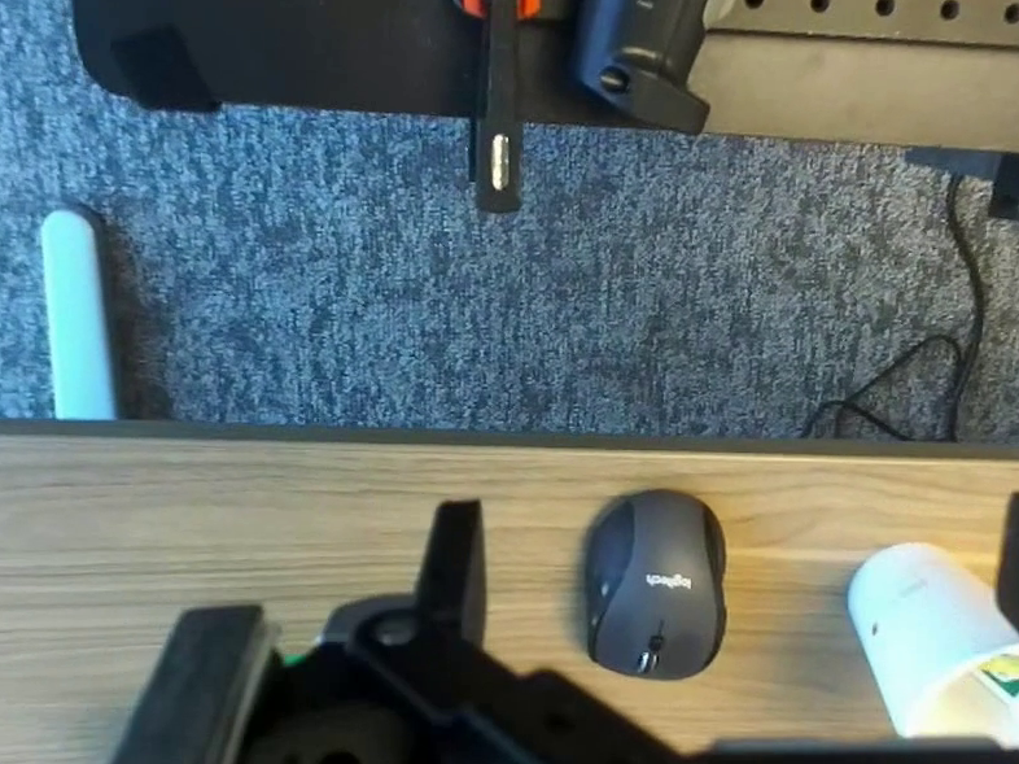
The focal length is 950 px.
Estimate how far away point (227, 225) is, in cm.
114.1
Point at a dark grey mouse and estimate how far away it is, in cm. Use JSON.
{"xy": [654, 573], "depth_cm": 42.8}
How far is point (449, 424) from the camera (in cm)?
125.8
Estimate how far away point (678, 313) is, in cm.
121.2
